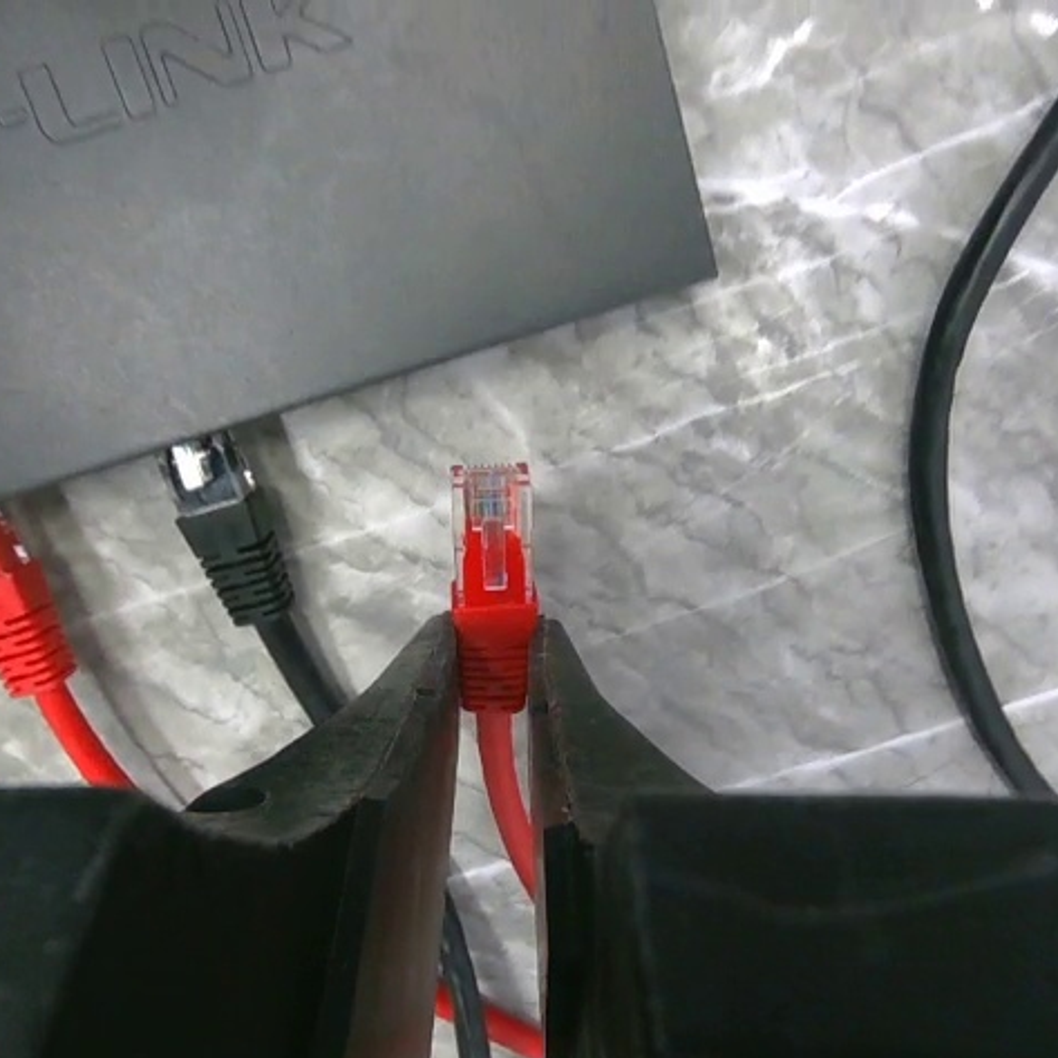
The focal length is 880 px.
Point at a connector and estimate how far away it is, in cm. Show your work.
Position in the image: (495, 591)
Endpoints: (495, 466), (495, 712)
Span in pixels = 712 − 466 = 246 px
Physical span ≈ 4.0 cm
Distance from the camera = focal length × physical span / span in pixels = 880 × 4.0 / 246 = 14.3 cm
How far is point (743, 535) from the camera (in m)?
0.162
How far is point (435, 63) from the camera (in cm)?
11.8
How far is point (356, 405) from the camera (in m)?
0.155
